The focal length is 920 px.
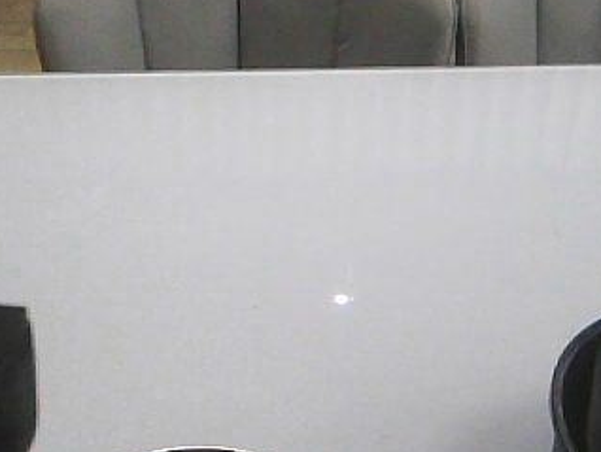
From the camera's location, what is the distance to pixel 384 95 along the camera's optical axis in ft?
2.79

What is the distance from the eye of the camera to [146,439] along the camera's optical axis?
0.48 meters

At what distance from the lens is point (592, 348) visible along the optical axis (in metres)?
0.40

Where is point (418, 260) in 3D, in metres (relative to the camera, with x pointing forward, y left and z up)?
(0.618, -0.079, -0.023)

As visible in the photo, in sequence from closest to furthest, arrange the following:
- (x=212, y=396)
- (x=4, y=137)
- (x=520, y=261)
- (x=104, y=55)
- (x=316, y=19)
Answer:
1. (x=212, y=396)
2. (x=520, y=261)
3. (x=4, y=137)
4. (x=104, y=55)
5. (x=316, y=19)

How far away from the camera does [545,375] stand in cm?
51.8

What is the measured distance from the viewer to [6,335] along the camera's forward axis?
0.10 metres

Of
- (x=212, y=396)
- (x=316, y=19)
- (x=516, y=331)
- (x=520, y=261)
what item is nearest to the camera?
(x=212, y=396)

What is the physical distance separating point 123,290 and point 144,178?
0.476 feet

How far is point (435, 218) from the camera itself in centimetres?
66.3

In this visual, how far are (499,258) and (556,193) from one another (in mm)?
107

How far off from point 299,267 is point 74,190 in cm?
19.5

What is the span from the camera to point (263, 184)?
704 millimetres

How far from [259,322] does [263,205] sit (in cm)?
13.8

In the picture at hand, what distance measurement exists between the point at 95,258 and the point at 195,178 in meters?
0.12

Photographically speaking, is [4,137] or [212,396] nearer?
[212,396]

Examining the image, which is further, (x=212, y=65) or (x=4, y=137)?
(x=212, y=65)

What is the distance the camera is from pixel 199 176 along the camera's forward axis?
714 mm

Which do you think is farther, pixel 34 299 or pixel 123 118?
pixel 123 118

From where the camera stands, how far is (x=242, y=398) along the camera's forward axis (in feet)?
1.65

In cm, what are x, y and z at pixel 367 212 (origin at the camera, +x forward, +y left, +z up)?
(67.0, -4.9, 1.0)

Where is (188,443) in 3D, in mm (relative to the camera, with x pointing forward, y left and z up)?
(475, 56, -108)

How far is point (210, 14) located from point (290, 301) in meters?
0.64
